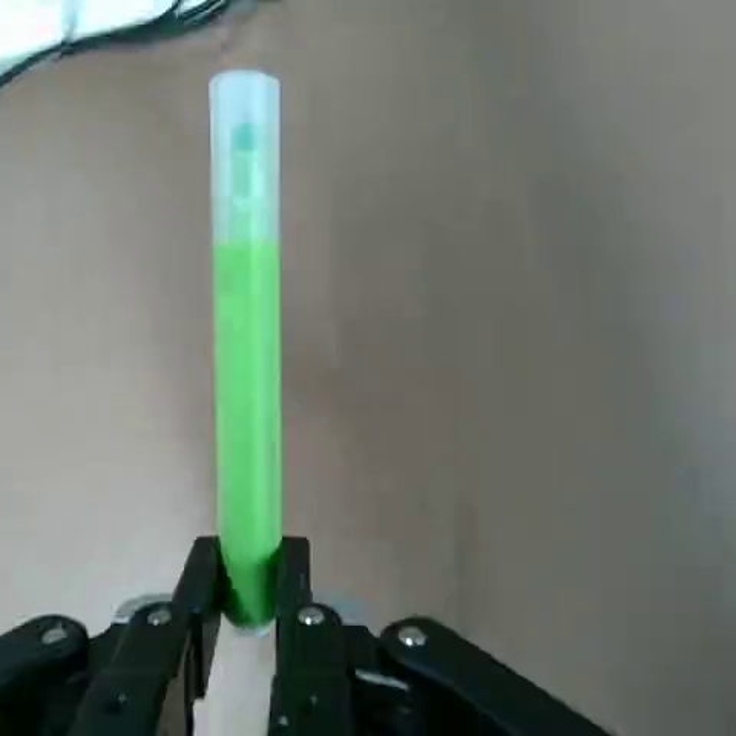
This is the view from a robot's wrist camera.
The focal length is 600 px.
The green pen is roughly 1.5 cm across.
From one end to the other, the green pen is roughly 12.7 cm.
